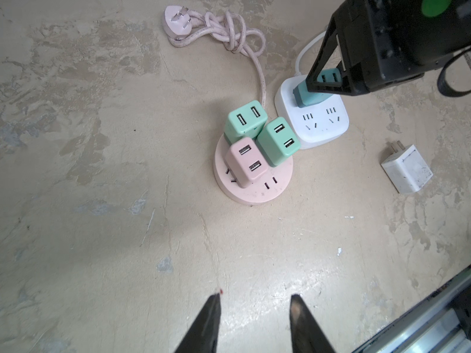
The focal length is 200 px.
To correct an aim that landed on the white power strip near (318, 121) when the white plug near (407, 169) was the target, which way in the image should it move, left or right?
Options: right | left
right
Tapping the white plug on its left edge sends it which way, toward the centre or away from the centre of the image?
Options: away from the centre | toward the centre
away from the centre
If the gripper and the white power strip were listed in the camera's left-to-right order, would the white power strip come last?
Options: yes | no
yes
